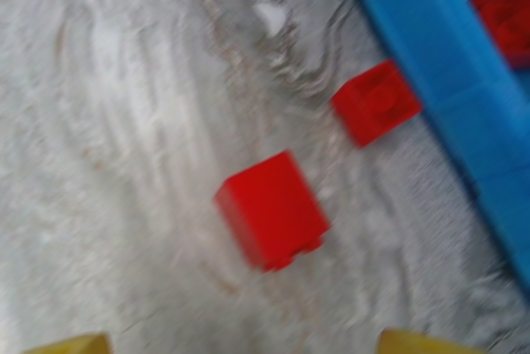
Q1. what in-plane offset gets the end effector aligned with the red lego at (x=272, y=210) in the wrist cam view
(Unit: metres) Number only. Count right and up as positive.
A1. [+0.012, +0.012]

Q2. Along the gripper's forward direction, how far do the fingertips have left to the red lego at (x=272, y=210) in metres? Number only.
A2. 0.063

